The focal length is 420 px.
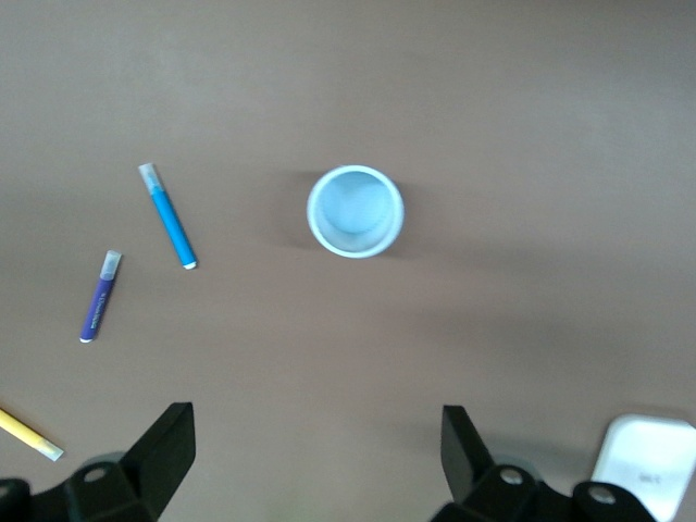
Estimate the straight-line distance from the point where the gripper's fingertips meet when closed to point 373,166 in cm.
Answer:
37.2

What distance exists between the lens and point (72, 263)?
529 mm

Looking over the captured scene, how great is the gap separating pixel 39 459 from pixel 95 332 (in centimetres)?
23.4

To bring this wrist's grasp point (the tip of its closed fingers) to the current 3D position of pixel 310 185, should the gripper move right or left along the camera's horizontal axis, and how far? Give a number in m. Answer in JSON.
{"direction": "left", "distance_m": 0.037}

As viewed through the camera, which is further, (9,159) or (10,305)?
(10,305)

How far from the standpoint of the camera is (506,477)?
10.4 cm

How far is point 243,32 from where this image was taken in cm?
45.7

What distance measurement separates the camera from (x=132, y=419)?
586 millimetres

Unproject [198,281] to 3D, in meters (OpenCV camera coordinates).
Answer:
(-0.192, 0.023, 0.532)

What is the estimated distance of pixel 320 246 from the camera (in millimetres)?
517

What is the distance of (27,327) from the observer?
0.554 m

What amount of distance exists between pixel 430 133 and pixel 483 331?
257 mm

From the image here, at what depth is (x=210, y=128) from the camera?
0.484m

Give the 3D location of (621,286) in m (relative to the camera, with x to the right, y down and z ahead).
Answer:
(0.339, 0.030, 0.523)

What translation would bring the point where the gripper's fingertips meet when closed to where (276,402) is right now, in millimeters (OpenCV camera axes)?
(-90, 132, 411)

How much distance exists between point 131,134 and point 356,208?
0.907 ft

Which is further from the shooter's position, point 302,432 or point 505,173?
point 302,432

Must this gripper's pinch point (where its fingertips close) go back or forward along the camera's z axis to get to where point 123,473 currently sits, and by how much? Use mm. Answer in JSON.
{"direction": "back", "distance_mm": 53}

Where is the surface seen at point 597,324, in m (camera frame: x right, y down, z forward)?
(0.317, 0.080, 0.536)

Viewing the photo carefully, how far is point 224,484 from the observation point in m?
0.612

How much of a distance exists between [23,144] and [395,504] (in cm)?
68.1

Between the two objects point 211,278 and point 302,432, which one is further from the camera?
point 302,432

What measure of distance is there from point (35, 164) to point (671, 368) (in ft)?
2.764

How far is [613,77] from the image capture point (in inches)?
18.17

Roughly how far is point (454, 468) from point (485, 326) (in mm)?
431
